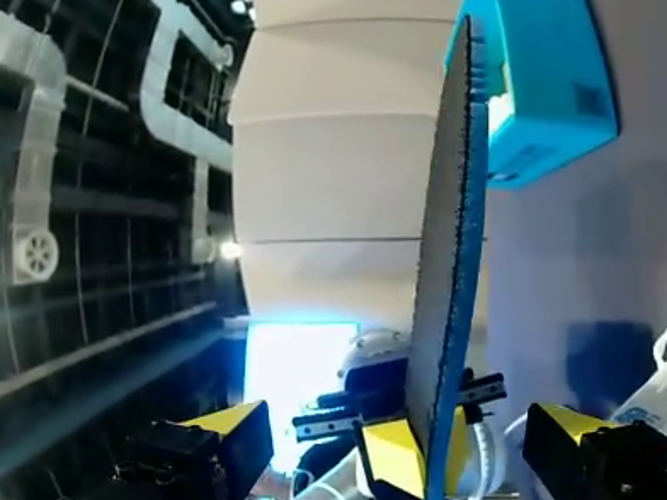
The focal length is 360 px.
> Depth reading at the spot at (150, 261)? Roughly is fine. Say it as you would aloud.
five hundred eighty-one centimetres
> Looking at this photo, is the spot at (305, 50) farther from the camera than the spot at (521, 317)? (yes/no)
yes
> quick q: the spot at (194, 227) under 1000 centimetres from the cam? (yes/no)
yes
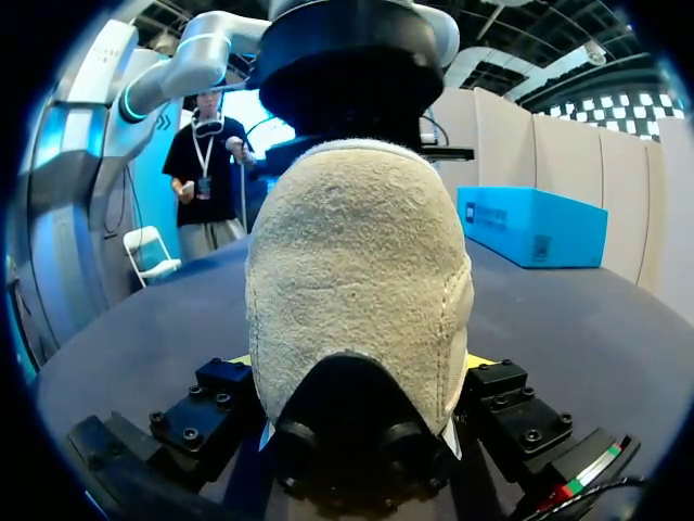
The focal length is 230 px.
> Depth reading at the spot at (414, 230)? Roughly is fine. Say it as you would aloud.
six centimetres
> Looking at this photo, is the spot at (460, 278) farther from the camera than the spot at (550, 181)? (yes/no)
no
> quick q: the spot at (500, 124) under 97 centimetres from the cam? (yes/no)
no
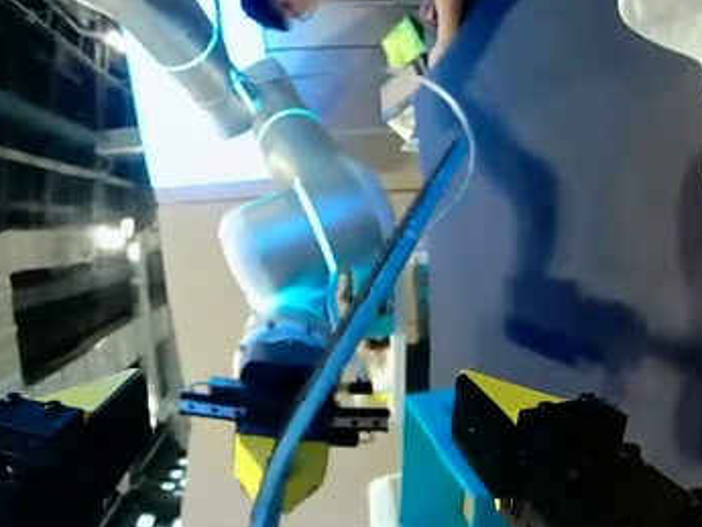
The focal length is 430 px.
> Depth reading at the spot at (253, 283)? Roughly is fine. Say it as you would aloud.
forty-four centimetres
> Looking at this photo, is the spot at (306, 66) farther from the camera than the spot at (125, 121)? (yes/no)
no
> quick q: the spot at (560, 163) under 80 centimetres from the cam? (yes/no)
yes
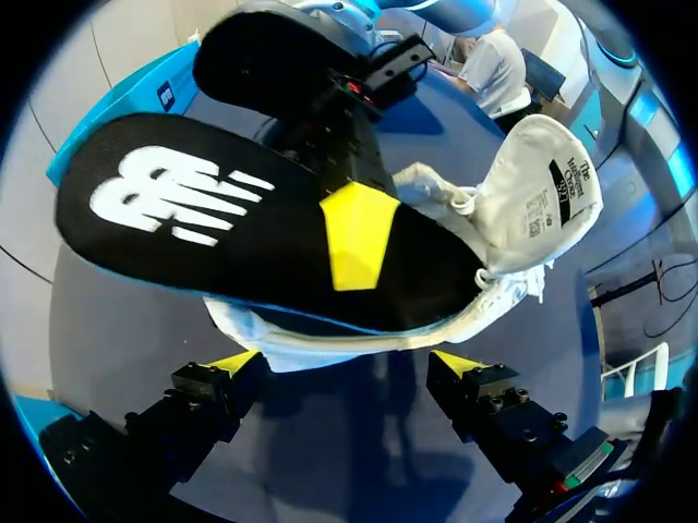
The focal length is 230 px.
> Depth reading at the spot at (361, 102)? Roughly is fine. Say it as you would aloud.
nine centimetres
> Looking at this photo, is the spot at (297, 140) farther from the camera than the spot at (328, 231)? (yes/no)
yes
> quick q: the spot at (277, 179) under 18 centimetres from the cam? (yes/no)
yes
